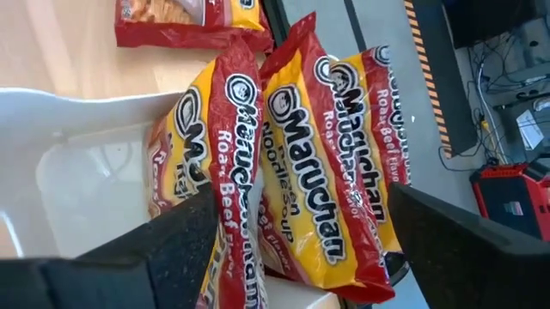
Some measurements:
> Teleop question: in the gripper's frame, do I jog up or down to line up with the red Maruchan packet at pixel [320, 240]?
Down.
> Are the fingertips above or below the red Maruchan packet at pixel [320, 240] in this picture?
Above.
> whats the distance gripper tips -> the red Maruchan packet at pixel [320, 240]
About 3.9 cm.
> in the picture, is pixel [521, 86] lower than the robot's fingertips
No.
